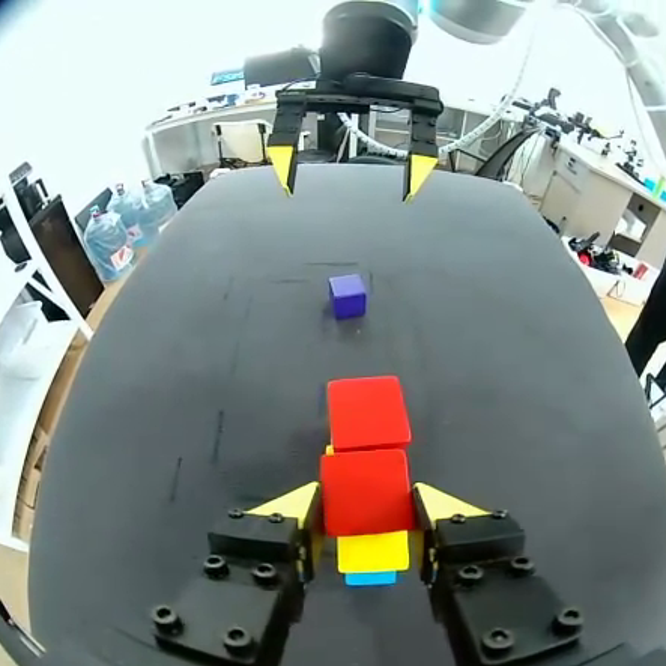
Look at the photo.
Scrolling through this picture from its upper end, which of the yellow cube at (370, 552) or the purple cube at (348, 295) do you come across first?
Answer: the purple cube
Would the purple cube at (348, 295) need a longer hook than the yellow cube at (370, 552) to pull it in to the camera?
Answer: yes
After mirroring the image top-to-bottom, which would appear higher, the purple cube at (348, 295) or the yellow cube at (370, 552)?
Answer: the yellow cube
Towing the purple cube at (348, 295) and the yellow cube at (370, 552) away from the lens together, is the purple cube at (348, 295) the trailing one?
Answer: no
